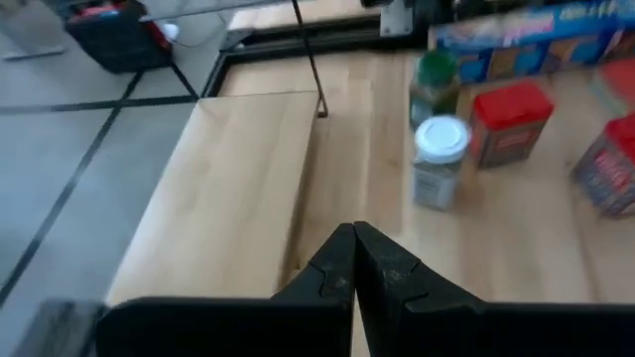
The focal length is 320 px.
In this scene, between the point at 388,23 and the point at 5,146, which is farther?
the point at 5,146

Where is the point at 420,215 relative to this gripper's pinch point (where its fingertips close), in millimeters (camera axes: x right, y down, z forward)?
(104, 20, 256)

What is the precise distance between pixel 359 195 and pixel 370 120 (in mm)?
123

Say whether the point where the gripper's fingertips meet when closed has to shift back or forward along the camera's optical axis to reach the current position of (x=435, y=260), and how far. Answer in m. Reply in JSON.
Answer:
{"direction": "forward", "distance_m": 0.227}

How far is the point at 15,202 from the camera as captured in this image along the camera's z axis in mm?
1839

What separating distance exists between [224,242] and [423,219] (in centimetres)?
22.3

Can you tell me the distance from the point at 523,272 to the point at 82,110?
2695 mm

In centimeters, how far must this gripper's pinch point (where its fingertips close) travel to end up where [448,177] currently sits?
22.1

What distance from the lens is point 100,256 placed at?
1493mm

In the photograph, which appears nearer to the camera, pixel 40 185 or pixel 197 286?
pixel 197 286

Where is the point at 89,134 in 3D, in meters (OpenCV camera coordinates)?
(-1.467, -0.298, 2.028)

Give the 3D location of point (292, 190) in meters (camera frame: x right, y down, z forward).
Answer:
(-0.032, 0.011, 0.370)

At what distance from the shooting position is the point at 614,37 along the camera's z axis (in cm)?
38.3

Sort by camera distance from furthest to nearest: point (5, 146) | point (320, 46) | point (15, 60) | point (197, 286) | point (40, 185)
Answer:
point (15, 60) > point (5, 146) > point (40, 185) > point (320, 46) > point (197, 286)

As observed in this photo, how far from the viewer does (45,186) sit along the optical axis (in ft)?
6.077

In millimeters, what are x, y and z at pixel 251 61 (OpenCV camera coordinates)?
(-127, -222, 597)

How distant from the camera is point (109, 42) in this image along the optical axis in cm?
222.4

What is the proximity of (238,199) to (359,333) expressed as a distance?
0.646 feet

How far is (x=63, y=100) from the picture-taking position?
7.663 feet

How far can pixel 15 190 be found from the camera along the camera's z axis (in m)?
1.900

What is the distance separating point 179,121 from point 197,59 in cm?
62.1

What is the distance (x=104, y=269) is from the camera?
1446mm

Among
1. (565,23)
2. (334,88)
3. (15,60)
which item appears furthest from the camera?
(15,60)

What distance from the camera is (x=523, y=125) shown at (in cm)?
31.7

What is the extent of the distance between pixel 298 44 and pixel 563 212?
46.7 centimetres

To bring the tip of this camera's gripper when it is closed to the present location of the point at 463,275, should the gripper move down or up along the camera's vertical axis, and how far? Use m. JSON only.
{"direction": "down", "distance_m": 0.076}
